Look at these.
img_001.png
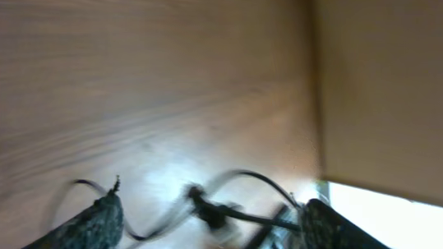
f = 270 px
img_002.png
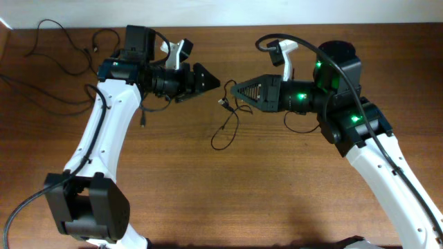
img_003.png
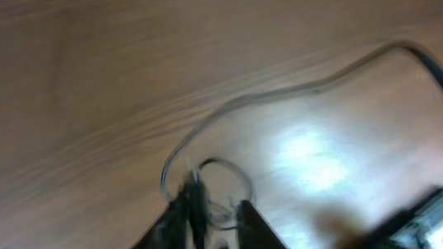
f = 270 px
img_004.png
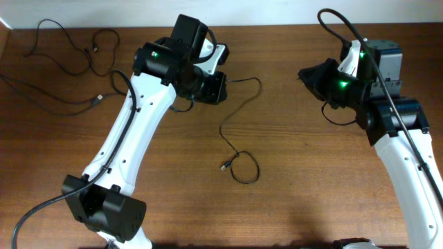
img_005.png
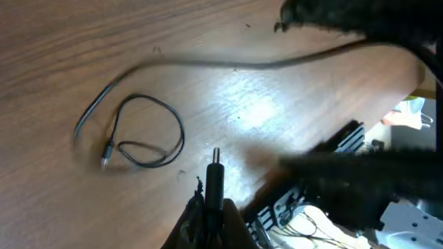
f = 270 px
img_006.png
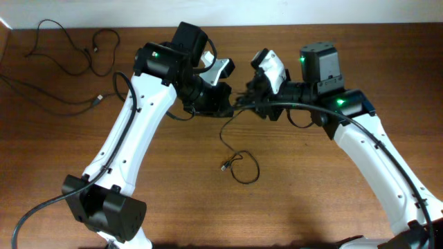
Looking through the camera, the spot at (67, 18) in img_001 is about 0.266 m away.
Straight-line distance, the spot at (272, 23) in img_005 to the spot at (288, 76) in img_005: 0.094 m.
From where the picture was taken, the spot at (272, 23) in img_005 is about 0.400 m away.
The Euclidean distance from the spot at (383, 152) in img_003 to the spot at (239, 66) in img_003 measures 0.311 m.
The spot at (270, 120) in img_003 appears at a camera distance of 0.374 m.
